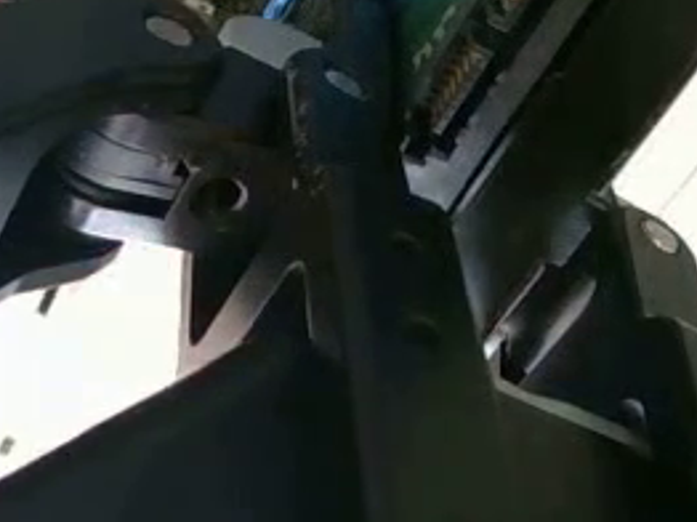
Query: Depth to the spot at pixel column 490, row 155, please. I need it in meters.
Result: 0.127 m
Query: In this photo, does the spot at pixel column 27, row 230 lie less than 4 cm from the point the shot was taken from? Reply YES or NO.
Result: NO
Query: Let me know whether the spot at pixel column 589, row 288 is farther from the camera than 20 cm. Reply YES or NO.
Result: NO
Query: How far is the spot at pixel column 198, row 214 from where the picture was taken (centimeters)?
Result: 11.0 cm
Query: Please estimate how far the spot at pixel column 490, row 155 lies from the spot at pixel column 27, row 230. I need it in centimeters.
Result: 5.5 cm
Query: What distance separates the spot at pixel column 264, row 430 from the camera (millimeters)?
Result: 78 mm
